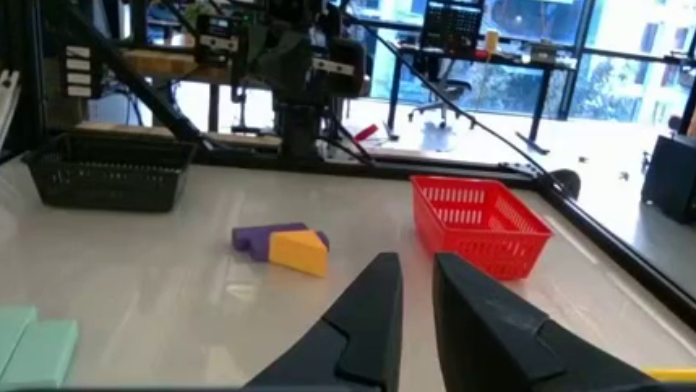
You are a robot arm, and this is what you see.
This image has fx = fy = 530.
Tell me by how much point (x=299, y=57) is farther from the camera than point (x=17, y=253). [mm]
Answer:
Around 81 mm
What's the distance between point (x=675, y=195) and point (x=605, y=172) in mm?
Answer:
Around 725 mm
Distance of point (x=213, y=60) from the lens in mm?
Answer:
Around 599 mm
